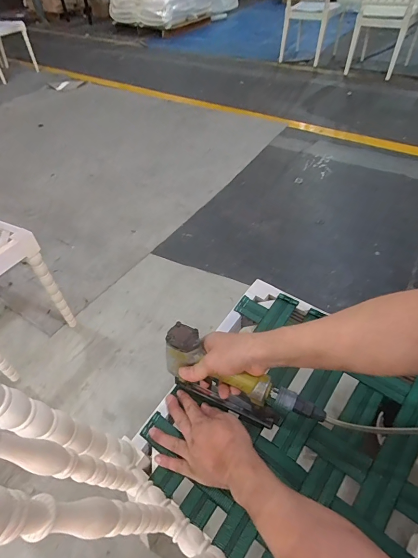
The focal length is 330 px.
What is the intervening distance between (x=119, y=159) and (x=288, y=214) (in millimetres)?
1090

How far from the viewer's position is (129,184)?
202.5 cm

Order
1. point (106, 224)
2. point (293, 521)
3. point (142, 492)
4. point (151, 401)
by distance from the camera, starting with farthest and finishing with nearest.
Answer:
point (106, 224), point (151, 401), point (142, 492), point (293, 521)

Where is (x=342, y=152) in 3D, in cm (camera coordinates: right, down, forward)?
(81.4, -76.7, 203.6)

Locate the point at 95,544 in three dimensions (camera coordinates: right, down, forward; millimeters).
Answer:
(-268, 625, 788)

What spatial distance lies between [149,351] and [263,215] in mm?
850

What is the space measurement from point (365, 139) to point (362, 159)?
0.766 ft

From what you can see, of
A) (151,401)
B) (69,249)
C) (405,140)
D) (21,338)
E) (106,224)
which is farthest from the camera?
(405,140)

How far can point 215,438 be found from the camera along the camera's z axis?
1.594ft

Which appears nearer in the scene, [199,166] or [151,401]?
[151,401]

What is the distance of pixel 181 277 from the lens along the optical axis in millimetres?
1362

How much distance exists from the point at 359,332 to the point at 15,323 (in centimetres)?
126.7

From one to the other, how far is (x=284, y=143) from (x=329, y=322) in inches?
78.79

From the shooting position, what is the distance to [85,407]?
3.390 ft

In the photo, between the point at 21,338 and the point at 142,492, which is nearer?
the point at 142,492

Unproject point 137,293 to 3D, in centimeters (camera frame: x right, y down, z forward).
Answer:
(-28.3, 5.8, 132.4)

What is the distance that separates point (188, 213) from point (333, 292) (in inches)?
33.53

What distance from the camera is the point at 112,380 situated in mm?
1094

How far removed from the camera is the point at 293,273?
1351 mm

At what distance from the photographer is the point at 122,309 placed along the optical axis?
50.78 inches

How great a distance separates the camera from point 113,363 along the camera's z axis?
1136 mm

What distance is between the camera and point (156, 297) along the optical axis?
4.280 feet

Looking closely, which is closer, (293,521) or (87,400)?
(293,521)
